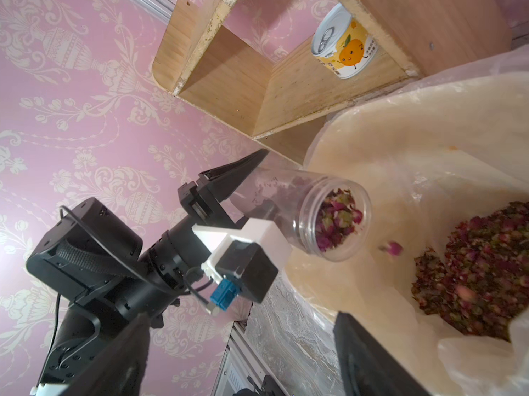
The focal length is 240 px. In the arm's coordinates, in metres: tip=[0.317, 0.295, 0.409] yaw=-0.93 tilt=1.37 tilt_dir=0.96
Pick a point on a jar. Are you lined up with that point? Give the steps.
Jar: at (322, 219)
Spot straight below the gripper: (421, 363)
Gap right in the image ≈ 0.011 m (measured parallel to the ground, though from here the point appears left of the landing spot)
Gap up in the image ≈ 0.065 m
Image right, in the arm's axes = (cos(yaw), sin(yaw)) = (cos(-0.93), sin(-0.93)) = (0.598, -0.802)
Image up, in the arm's axes = (-sin(yaw), cos(yaw)) = (0.802, 0.598)
Move = gap right × image right + gap up × image up = 0.011 × (0.598, -0.802) + 0.065 × (0.802, 0.598) = (0.059, 0.030) m
New position = tip + move = (0.317, 0.295) + (0.059, 0.030) = (0.376, 0.325) m
Length of the move = √(0.059² + 0.030²) = 0.066 m
Lined up (within 0.02 m)? 0.066 ≥ 0.02, so no
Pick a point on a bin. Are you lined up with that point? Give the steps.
Bin: at (414, 139)
Spot straight below the gripper: (421, 363)
Gap right in the image ≈ 0.057 m (measured parallel to the ground, though from here the point appears left of the landing spot)
Gap up in the image ≈ 0.199 m
Image right, in the arm's axes = (cos(yaw), sin(yaw)) = (cos(-0.93), sin(-0.93)) = (0.598, -0.802)
Image up, in the arm's axes = (-sin(yaw), cos(yaw)) = (0.802, 0.598)
Move = gap right × image right + gap up × image up = 0.057 × (0.598, -0.802) + 0.199 × (0.802, 0.598) = (0.194, 0.073) m
New position = tip + move = (0.317, 0.295) + (0.194, 0.073) = (0.511, 0.368) m
Length of the move = √(0.194² + 0.073²) = 0.207 m
Lined up (within 0.02 m)? 0.207 ≥ 0.02, so no
